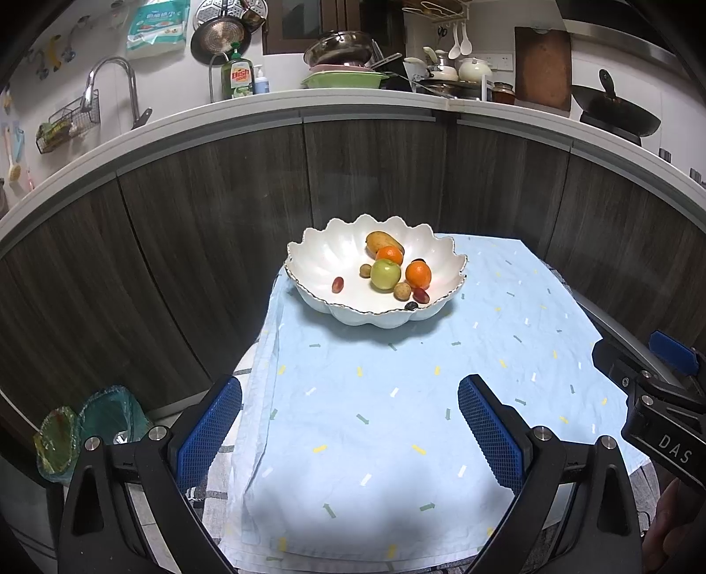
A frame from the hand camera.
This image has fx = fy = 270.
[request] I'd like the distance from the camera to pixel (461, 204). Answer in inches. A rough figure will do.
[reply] It's 29 inches away.
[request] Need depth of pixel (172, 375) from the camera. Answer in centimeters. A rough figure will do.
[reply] It's roughly 63 centimeters from the lens.
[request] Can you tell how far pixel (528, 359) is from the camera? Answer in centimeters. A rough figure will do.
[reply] Roughly 31 centimeters.
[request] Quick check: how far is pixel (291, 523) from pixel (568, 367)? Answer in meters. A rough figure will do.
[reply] Straight line: 0.40 meters.
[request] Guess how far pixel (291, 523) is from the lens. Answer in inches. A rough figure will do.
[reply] 7 inches.
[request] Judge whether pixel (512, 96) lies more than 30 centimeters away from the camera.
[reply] Yes
